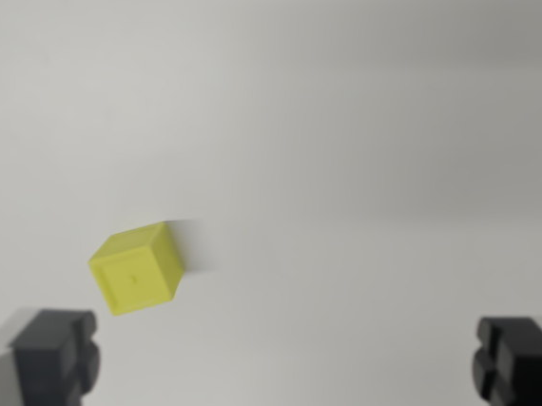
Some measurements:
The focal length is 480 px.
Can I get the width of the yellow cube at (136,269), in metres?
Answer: 0.074
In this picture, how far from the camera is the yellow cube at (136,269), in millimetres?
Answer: 405
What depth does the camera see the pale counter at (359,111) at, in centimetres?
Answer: 41.5
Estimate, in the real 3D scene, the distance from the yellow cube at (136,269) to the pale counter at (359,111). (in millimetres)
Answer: 232
